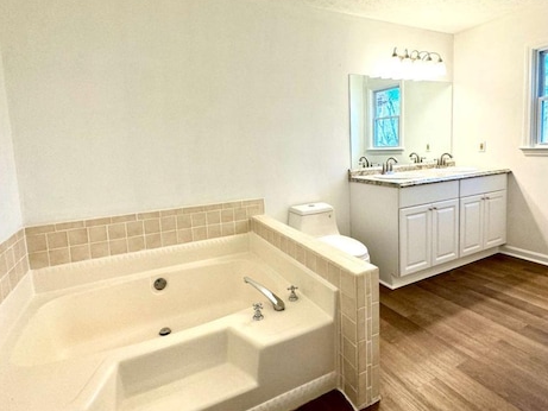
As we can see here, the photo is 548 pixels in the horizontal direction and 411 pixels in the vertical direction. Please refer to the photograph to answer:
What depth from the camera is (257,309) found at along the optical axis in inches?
61.2

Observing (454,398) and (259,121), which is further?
(259,121)

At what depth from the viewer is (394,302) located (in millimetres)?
2328

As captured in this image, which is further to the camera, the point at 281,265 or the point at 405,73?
the point at 405,73

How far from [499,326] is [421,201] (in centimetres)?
94

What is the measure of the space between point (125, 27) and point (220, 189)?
3.98 feet

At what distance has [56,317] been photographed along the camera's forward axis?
71.7 inches

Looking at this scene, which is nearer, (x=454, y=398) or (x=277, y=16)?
(x=454, y=398)

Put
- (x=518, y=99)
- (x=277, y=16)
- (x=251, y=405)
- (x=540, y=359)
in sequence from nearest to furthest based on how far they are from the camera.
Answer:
(x=251, y=405) → (x=540, y=359) → (x=277, y=16) → (x=518, y=99)

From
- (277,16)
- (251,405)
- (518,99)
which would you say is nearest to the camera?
(251,405)

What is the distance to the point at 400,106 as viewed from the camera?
2901 mm

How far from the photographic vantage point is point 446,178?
8.09 ft

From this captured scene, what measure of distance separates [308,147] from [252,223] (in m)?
0.80

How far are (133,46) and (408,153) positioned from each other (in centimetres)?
262

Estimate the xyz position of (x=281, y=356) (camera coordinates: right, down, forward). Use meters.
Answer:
(0.04, 0.65, 1.40)

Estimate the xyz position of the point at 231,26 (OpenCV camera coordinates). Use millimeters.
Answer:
(-308, -1318, 2103)

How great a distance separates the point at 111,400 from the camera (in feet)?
4.13

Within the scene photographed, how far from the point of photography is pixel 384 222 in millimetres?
2473

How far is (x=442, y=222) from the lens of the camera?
8.39 feet

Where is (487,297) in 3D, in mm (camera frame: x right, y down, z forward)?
(1610, 673, 2301)

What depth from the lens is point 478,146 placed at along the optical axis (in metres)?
3.07

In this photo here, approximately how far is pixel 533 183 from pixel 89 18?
3.76 metres

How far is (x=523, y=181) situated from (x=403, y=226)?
1.48 m
